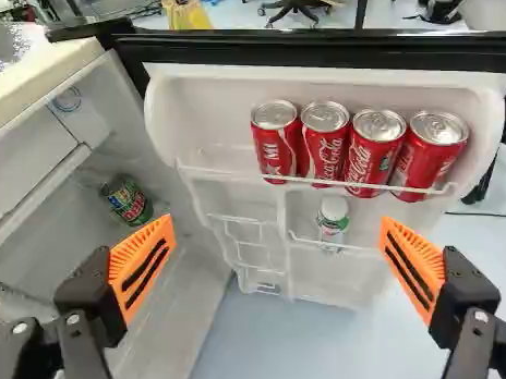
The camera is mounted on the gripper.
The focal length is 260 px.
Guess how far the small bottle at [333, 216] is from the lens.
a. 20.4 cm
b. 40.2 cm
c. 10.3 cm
b.
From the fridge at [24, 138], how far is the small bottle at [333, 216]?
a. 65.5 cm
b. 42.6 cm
b.
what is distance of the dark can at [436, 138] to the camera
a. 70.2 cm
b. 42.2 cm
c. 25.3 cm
c.
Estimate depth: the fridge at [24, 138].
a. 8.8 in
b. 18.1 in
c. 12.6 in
c.
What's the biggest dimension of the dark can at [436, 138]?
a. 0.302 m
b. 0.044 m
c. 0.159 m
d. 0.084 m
d.
